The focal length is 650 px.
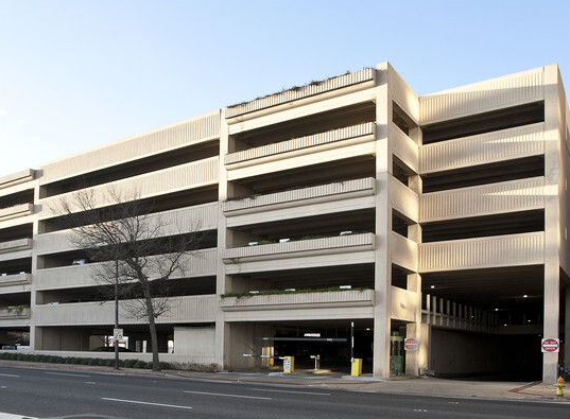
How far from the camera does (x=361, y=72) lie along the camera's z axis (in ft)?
117

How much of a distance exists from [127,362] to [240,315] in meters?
8.40

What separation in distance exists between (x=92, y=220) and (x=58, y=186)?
15572 mm

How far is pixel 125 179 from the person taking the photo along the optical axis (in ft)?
154

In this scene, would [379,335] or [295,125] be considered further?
[295,125]

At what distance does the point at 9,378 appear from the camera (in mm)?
26465

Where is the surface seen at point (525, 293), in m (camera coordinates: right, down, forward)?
(17.08, 5.97, 46.57)

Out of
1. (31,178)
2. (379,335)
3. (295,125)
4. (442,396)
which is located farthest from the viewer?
(31,178)

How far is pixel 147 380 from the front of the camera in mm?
28325

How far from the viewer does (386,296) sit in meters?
33.7

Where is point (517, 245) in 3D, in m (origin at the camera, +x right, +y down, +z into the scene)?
(12.14, 1.90, 34.41)

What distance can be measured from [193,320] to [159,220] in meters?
7.40

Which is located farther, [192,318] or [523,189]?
[192,318]

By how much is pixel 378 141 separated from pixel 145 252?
1530 cm

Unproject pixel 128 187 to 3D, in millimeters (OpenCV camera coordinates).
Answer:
(-11273, -1608, 46724)

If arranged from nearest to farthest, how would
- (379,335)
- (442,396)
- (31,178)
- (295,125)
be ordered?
(442,396) < (379,335) < (295,125) < (31,178)

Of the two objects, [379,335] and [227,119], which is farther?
[227,119]

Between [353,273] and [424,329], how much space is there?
536cm

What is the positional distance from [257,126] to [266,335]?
13.4 metres

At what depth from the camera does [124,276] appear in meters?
39.6

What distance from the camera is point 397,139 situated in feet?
118

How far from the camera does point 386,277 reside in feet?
111

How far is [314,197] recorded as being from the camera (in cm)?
3672
